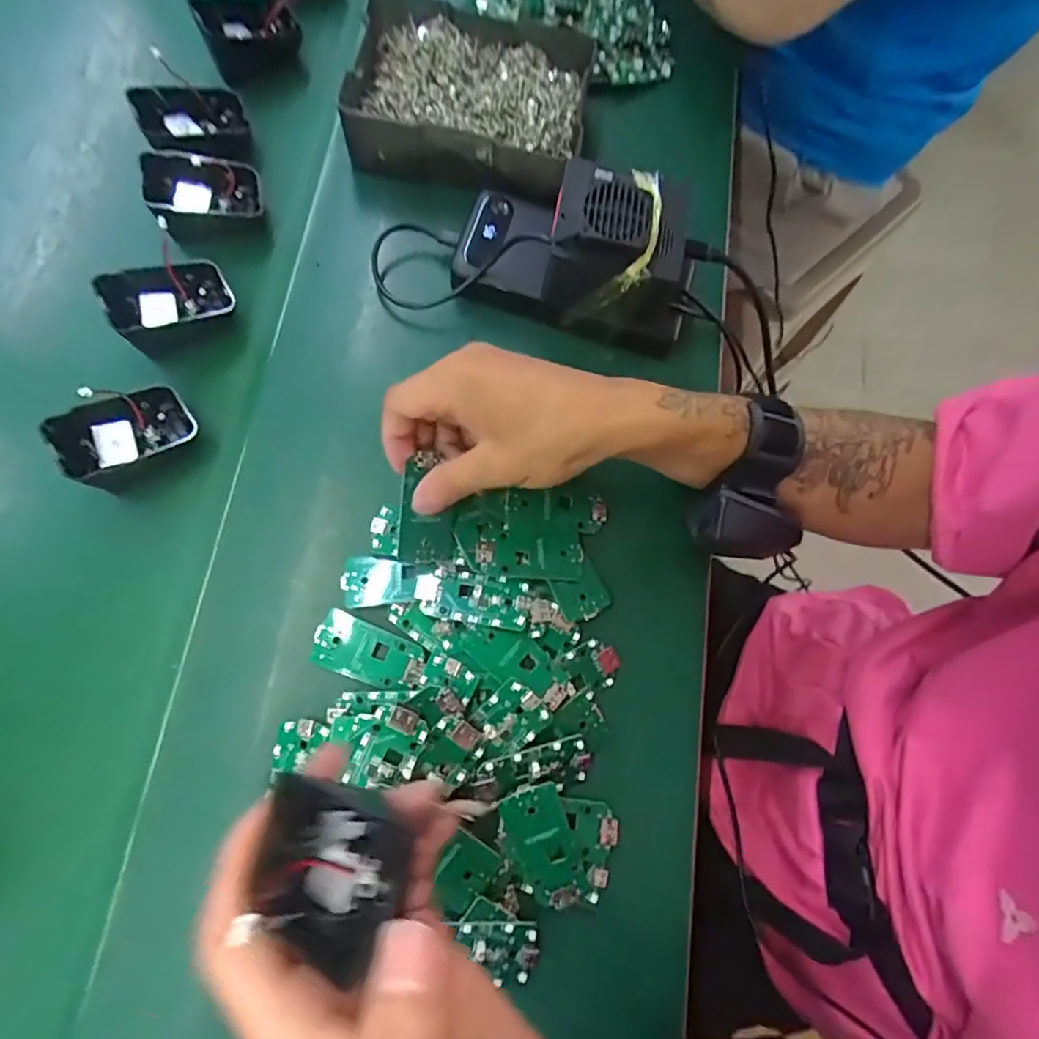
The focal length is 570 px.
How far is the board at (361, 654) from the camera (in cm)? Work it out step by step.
Endpoints: (313, 634), (420, 682)
Physical size ~ 6.6 cm
Size in pixels = sqrt((420 - 313)**2 + (682 - 634)**2) = 117 px
Distance = focal length * physical size / size in pixels = 570 * 6.6 / 117 = 32.2 cm
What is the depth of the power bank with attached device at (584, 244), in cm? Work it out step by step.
Endpoints: (473, 207), (689, 275)
Physical size ~ 14.0 cm
Size in pixels = sqrt((689 - 473)**2 + (275 - 207)**2) = 226 px
Distance = focal length * physical size / size in pixels = 570 * 14.0 / 226 = 35.3 cm
